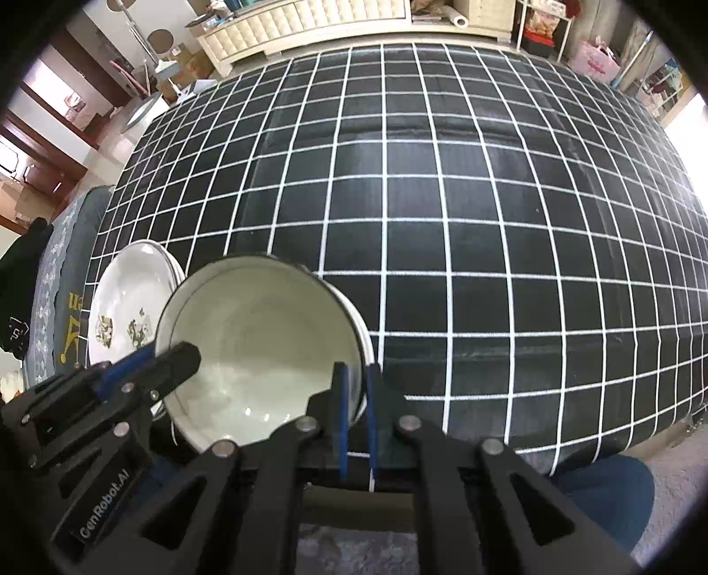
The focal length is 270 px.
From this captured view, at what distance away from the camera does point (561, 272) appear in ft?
0.563

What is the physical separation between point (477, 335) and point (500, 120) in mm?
233

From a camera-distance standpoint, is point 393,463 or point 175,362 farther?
point 175,362

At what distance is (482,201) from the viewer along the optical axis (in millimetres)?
196

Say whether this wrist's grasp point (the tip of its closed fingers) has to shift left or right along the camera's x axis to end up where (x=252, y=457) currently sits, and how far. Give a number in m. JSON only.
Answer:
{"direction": "left", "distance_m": 0.029}

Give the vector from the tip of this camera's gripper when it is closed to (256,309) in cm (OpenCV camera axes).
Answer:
(-4.9, -3.2, -0.3)

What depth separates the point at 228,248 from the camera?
0.744 feet

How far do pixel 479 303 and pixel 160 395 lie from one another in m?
0.202

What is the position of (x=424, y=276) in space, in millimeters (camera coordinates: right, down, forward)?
(50, -17, 191)

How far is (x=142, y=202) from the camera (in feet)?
0.922

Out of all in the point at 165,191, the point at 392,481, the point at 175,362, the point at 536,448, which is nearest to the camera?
the point at 392,481

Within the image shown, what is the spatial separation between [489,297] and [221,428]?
19.4 centimetres

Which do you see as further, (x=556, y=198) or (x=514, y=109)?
(x=514, y=109)

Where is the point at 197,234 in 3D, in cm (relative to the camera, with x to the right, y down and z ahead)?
(-16.2, -6.8, 23.9)

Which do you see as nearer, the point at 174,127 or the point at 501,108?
the point at 501,108

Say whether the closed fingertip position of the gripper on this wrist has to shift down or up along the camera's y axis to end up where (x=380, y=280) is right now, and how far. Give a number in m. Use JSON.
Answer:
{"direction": "up", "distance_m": 0.051}

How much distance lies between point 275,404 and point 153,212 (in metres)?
0.310

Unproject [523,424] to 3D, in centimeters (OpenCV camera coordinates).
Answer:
(12.3, 9.0, 15.3)

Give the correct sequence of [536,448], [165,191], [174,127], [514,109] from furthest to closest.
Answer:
[174,127]
[165,191]
[514,109]
[536,448]

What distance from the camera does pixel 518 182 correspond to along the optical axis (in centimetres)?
19.4

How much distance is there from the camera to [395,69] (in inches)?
10.00

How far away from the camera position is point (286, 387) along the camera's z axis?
13.4 cm

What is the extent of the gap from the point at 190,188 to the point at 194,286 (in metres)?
0.229

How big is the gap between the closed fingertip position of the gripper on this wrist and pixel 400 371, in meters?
0.059

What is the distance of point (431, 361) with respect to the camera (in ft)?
0.580

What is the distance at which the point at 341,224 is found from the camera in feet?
0.694

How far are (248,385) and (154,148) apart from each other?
460mm
